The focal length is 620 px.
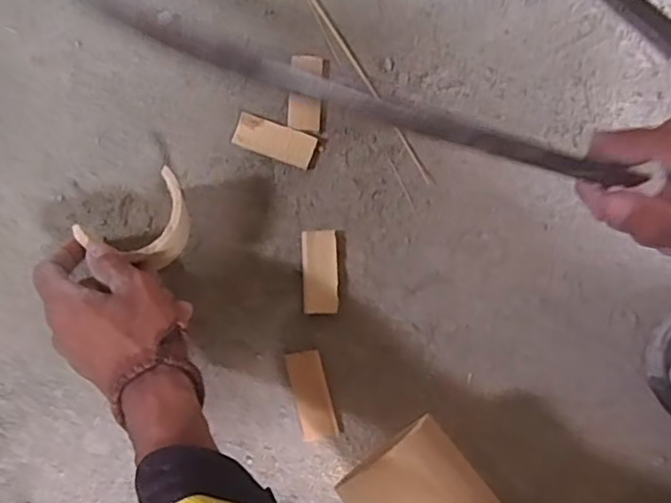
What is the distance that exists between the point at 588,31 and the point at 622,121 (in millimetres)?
84

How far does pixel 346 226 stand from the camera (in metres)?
0.489

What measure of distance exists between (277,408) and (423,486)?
0.141 meters

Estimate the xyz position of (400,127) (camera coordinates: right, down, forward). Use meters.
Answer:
(0.052, -0.100, 0.505)

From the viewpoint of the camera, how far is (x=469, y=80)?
1.696 feet

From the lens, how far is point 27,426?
43.6 centimetres

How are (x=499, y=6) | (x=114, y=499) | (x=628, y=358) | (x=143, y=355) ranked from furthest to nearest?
(x=499, y=6)
(x=628, y=358)
(x=114, y=499)
(x=143, y=355)

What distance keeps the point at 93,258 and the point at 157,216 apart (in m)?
0.091

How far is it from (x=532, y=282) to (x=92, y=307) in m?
0.328

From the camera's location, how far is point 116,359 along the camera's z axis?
333 mm

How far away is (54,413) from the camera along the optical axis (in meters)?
0.440

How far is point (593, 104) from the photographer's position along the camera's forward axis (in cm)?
52.5

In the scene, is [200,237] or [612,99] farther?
[612,99]

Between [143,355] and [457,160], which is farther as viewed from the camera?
[457,160]

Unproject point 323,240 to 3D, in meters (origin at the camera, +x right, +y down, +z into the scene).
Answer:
(-0.009, -0.009, 0.479)

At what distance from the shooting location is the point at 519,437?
1.538 feet

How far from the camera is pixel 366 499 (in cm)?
35.9

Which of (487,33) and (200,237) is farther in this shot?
(487,33)

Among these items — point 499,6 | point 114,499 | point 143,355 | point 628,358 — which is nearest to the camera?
point 143,355

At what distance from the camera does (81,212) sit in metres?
0.470

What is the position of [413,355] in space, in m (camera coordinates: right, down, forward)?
(0.059, 0.079, 0.473)

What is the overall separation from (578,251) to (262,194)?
25.2 centimetres

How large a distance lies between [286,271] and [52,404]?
199mm
